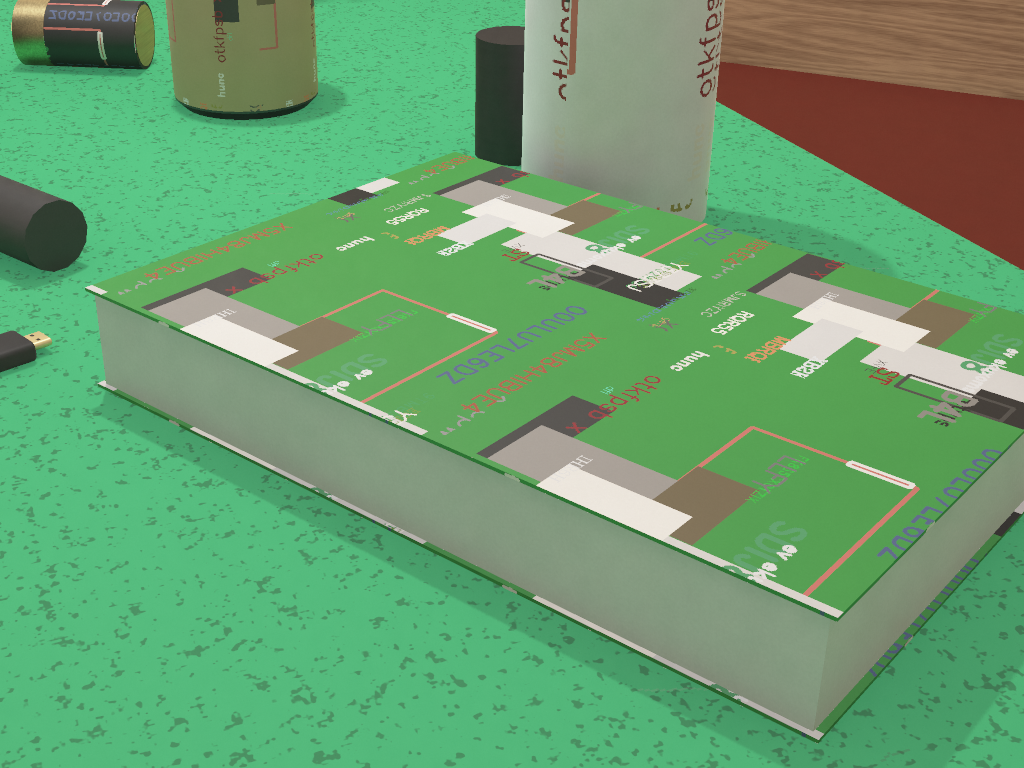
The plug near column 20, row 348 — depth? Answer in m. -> 0.418
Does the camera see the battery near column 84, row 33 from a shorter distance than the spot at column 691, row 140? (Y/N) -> N
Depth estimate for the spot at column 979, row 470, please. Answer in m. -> 0.318
